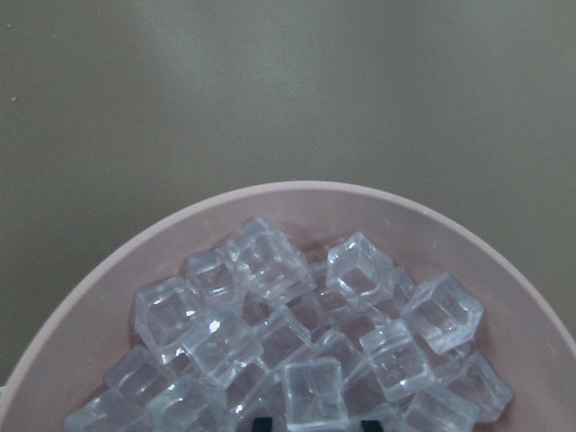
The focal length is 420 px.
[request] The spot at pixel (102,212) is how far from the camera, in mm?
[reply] Approx. 240 millimetres
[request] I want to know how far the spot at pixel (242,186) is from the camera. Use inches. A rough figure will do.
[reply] Approx. 10 inches
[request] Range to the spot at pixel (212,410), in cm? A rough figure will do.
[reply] Approx. 16 centimetres
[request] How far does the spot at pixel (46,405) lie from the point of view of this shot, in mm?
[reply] Approx. 130 millimetres
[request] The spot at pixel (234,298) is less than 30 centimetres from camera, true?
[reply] Yes
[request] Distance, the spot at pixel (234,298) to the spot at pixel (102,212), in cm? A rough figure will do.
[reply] Approx. 11 centimetres
